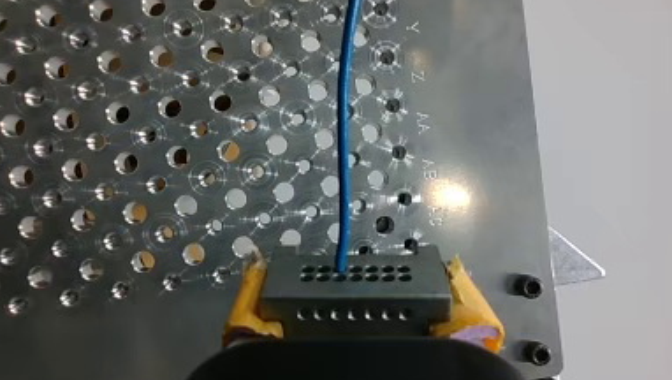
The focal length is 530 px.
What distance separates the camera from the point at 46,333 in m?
0.213

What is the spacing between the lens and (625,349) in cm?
25.7

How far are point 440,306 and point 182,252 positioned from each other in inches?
5.31

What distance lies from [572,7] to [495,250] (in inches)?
4.82

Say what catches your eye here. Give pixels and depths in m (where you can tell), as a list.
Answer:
- grey connector (356, 289): 0.115 m
- blue cable (343, 131)

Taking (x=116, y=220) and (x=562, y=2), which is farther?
(x=562, y=2)

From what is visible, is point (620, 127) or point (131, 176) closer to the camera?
point (131, 176)

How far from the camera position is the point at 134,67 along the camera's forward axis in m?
0.214

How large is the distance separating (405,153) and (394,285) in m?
0.116

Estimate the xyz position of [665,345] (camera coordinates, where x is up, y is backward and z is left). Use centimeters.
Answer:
(-7.8, -26.1, -16.5)

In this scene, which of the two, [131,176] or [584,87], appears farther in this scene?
[584,87]

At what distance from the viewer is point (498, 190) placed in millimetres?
228

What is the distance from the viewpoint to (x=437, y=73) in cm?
22.5

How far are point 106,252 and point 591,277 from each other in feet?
0.718

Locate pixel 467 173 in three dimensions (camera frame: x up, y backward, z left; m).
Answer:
(0.007, -0.227, -0.056)

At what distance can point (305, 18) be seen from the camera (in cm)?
21.9

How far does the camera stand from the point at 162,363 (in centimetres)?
21.7

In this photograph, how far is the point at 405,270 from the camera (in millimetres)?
123
